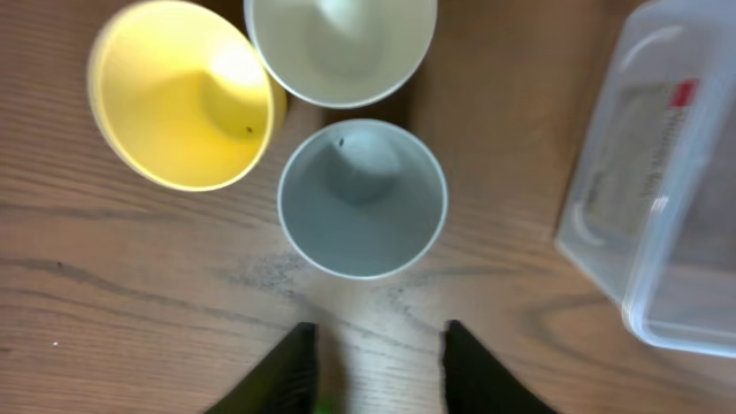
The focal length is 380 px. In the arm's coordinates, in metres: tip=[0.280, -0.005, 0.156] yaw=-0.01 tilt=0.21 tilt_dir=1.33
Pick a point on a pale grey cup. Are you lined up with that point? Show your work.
Pale grey cup: at (362, 198)
Where the gripper would land: (357, 196)
Offset right in the picture ≈ 0.004 m
Offset up in the picture ≈ -0.001 m
Picture right, in the arm's axes = (cos(yaw), sin(yaw)) = (cos(-0.01), sin(-0.01)) = (1.000, -0.010)
Picture up, in the arm's axes = (-sin(yaw), cos(yaw)) = (0.010, 1.000)
Move = offset right × picture right + offset up × picture up = 0.004 × (1.000, -0.010) + (-0.001) × (0.010, 1.000) = (0.004, -0.001) m
Goal = tip + move = (0.280, -0.005) + (0.004, -0.001) = (0.284, -0.006) m
Length of the move = √(0.004² + (-0.001)²) = 0.004 m
Lined up (within 0.02 m)? 0.004 < 0.02, so yes
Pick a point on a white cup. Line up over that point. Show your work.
White cup: at (339, 46)
Where the gripper would land: (357, 196)
Offset right in the picture ≈ -0.011 m
Offset up in the picture ≈ 0.095 m
Picture right, in the arm's axes = (cos(yaw), sin(yaw)) = (cos(-0.01), sin(-0.01)) = (1.000, -0.010)
Picture up, in the arm's axes = (-sin(yaw), cos(yaw)) = (0.010, 1.000)
Move = offset right × picture right + offset up × picture up = -0.011 × (1.000, -0.010) + 0.095 × (0.010, 1.000) = (-0.010, 0.095) m
Goal = tip + move = (0.280, -0.005) + (-0.010, 0.095) = (0.270, 0.090) m
Length of the move = √((-0.010)² + 0.095²) = 0.096 m
Lined up already (within 0.02 m)? 0.096 ≥ 0.02, so no
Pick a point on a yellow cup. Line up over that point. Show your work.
Yellow cup: at (178, 91)
Where the gripper would land: (357, 196)
Offset right in the picture ≈ -0.102 m
Offset up in the picture ≈ 0.066 m
Picture right, in the arm's axes = (cos(yaw), sin(yaw)) = (cos(-0.01), sin(-0.01)) = (1.000, -0.010)
Picture up, in the arm's axes = (-sin(yaw), cos(yaw)) = (0.010, 1.000)
Move = offset right × picture right + offset up × picture up = -0.102 × (1.000, -0.010) + 0.066 × (0.010, 1.000) = (-0.101, 0.067) m
Goal = tip + move = (0.280, -0.005) + (-0.101, 0.067) = (0.179, 0.062) m
Length of the move = √((-0.101)² + 0.067²) = 0.121 m
Lined up already (within 0.02 m)? 0.121 ≥ 0.02, so no
